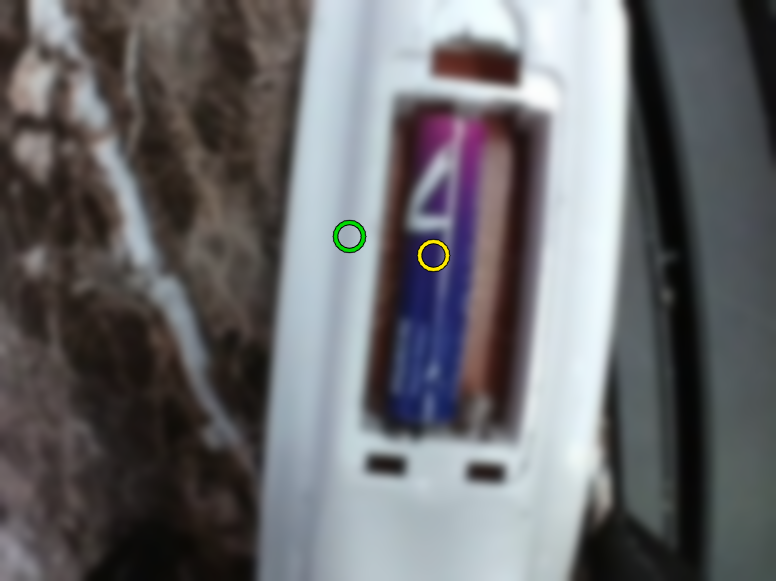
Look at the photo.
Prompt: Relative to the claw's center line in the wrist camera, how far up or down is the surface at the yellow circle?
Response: 0.049 m up

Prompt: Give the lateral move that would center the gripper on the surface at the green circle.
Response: 0.005 m to the left

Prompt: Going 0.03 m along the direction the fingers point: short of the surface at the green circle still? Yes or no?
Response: no

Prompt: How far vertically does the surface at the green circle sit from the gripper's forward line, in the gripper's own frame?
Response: 0.051 m up

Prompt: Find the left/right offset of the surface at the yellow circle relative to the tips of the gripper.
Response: 0.006 m to the right

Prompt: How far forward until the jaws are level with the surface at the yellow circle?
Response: 0.011 m

